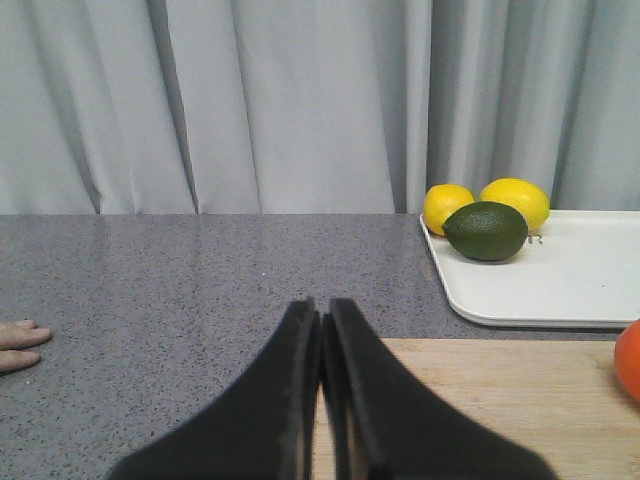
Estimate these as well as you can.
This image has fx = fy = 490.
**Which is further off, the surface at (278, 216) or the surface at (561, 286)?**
The surface at (278, 216)

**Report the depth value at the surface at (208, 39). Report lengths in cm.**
Approximately 60.7 centimetres

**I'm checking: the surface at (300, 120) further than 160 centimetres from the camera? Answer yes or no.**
No

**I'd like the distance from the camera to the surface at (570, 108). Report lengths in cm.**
Approximately 67.7 centimetres

